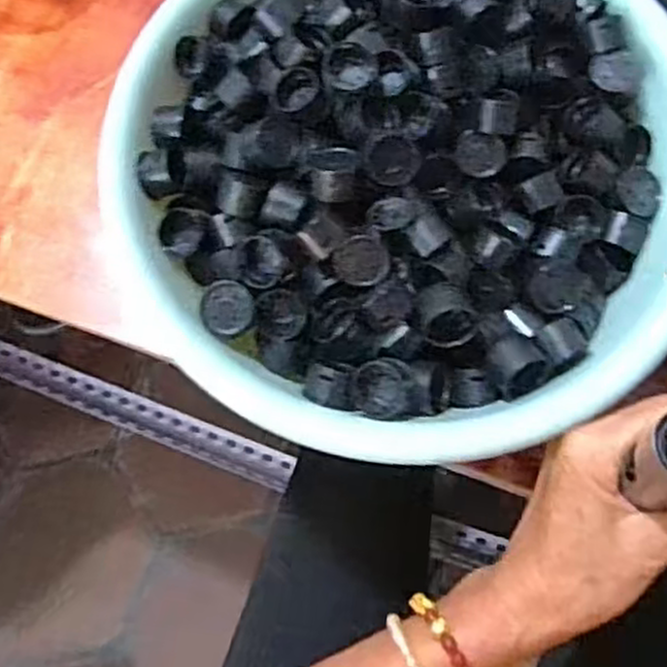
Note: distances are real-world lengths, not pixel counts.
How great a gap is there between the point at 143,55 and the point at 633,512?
31.5 cm

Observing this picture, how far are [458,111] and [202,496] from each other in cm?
86.7

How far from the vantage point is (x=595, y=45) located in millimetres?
392

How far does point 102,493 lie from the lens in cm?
109.1

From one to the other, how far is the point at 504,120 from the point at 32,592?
94.4 centimetres

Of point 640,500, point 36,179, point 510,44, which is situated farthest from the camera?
point 36,179

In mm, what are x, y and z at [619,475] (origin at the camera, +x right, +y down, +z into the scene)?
(119, 56, 336)

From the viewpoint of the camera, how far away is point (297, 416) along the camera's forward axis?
0.367m

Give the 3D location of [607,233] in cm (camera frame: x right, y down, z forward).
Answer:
(14.0, -5.3, 39.5)

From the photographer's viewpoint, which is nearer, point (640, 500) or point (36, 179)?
point (640, 500)

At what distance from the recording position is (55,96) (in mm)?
499

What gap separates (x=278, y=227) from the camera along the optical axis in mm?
372

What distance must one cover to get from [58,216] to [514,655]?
0.342m

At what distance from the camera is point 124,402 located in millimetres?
1036

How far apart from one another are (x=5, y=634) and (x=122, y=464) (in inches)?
9.45

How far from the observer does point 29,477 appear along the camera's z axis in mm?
1094

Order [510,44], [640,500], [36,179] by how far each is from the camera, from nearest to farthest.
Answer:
[640,500]
[510,44]
[36,179]

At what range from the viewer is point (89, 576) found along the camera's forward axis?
3.589 ft

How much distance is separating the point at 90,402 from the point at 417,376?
751 millimetres

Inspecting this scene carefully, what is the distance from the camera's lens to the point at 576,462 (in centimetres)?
34.0

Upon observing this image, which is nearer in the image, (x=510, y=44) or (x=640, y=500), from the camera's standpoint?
(x=640, y=500)

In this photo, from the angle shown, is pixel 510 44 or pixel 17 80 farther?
pixel 17 80

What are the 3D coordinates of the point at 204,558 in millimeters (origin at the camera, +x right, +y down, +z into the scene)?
(-176, 296, 1155)
